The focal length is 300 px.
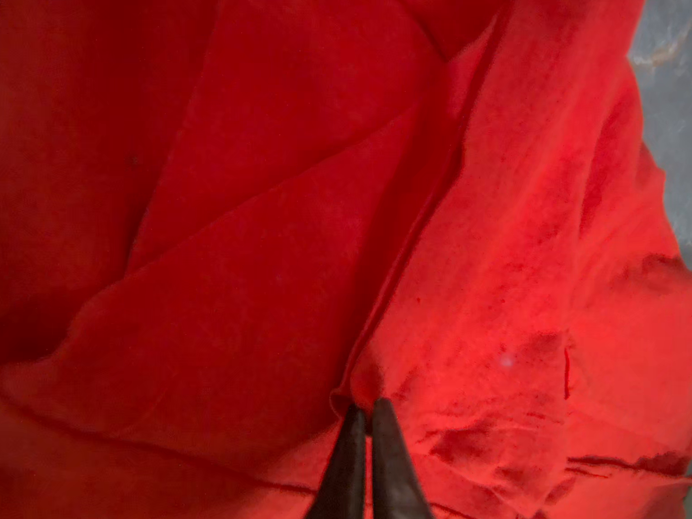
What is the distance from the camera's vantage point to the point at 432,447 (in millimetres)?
116

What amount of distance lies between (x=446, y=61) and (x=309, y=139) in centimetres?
4.2

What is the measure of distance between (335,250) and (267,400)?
0.138ft

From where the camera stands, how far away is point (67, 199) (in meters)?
0.063

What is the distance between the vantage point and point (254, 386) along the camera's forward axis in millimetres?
83

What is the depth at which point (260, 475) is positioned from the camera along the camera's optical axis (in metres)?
0.090

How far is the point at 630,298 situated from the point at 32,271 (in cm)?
22.2

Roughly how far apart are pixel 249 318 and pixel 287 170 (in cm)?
3.6

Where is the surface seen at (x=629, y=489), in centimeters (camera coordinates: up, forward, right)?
(-17.0, 22.7, 22.4)

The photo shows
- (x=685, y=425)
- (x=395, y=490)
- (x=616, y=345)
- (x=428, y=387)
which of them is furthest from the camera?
(x=685, y=425)

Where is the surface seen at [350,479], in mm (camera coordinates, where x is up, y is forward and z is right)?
(-44, 67, 1)

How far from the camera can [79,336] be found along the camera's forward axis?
6.7 cm

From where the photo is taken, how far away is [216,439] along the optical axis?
8.3 centimetres

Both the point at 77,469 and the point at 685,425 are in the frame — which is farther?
the point at 685,425

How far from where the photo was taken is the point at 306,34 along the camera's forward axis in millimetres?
69

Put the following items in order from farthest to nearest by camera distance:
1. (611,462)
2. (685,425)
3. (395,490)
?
1. (685,425)
2. (611,462)
3. (395,490)

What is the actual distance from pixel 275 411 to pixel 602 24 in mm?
134

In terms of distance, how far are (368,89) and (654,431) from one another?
319 mm

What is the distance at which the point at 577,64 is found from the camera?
0.077 meters

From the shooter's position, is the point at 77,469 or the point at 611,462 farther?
the point at 611,462

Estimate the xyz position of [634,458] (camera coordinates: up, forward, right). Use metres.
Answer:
(-0.145, 0.224, 0.226)

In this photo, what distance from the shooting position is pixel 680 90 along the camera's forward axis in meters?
0.140
